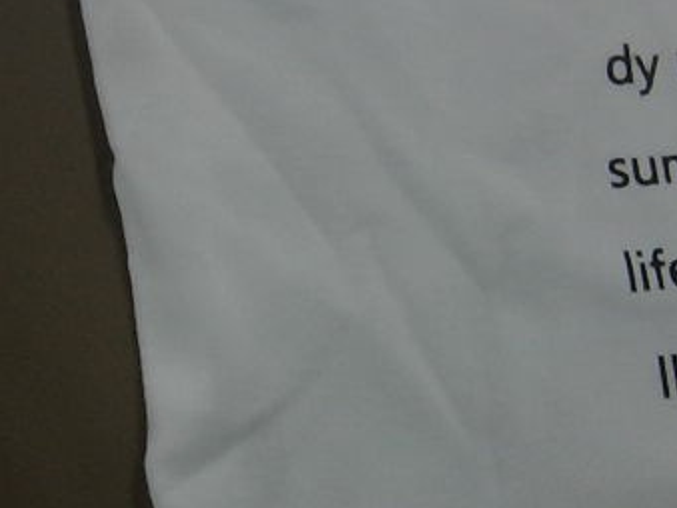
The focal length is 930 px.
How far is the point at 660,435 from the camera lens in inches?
7.83

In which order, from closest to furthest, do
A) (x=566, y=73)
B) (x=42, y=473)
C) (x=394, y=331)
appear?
1. (x=42, y=473)
2. (x=394, y=331)
3. (x=566, y=73)

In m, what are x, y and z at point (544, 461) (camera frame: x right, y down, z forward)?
(0.041, 0.041, 0.190)

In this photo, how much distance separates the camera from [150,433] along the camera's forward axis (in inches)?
6.68

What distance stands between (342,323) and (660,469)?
7.3cm

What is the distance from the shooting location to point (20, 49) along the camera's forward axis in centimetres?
17.3

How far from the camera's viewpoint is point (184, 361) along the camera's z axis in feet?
0.567

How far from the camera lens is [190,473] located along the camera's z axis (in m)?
0.170

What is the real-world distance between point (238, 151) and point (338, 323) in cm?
3.9

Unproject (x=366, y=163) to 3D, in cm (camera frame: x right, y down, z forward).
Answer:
(0.5, -1.8, 18.8)

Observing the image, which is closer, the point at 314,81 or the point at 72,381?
the point at 72,381

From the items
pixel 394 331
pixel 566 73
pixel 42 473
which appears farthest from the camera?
pixel 566 73

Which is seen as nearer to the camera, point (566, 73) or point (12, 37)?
point (12, 37)

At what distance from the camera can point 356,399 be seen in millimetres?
181

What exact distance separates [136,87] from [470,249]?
0.242 ft

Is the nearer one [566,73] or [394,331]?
[394,331]

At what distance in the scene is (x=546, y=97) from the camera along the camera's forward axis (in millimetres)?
203

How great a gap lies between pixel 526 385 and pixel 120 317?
3.22 inches

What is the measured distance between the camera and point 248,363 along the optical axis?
0.577ft

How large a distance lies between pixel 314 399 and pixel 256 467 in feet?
0.056

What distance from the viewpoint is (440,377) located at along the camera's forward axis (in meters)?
0.186

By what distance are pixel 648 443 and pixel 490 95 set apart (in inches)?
3.07

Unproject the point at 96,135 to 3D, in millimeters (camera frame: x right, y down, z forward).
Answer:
(-46, -23, 175)
